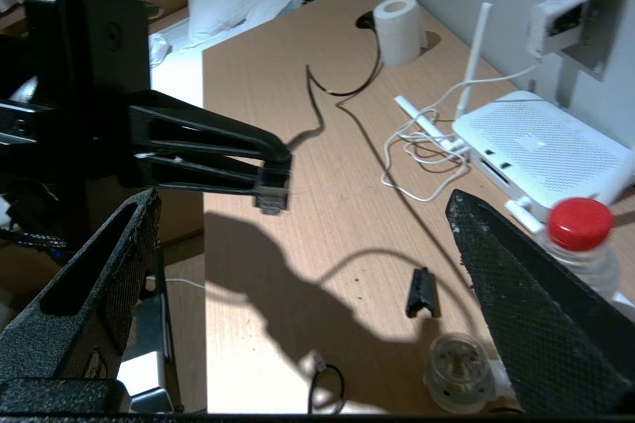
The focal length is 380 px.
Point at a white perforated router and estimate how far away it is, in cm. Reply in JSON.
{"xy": [548, 159], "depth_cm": 45.2}
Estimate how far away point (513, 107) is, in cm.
52.0
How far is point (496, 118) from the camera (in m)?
0.521
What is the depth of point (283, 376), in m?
0.445
